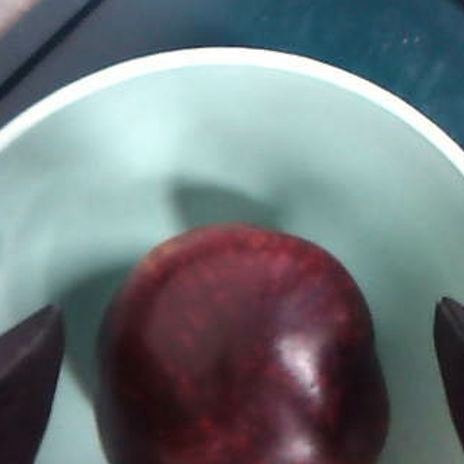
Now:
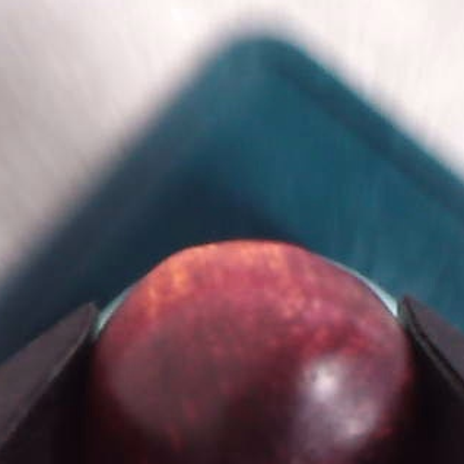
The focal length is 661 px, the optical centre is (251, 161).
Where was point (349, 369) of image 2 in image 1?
moved
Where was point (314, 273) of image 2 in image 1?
moved
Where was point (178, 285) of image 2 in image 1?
moved
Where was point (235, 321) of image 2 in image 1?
moved
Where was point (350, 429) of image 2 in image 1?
moved
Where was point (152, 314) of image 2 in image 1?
moved
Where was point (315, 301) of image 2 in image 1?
moved
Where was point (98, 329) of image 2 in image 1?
on the gripper
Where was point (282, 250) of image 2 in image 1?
moved
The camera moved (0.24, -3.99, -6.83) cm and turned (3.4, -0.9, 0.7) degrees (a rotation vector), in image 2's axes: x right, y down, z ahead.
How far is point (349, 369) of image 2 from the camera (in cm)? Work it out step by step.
Match in image 1: it moved, so can't triangulate
Depth ~ 8.9 cm
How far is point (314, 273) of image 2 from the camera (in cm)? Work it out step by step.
Match in image 1: it moved, so can't triangulate
Depth ~ 10.1 cm
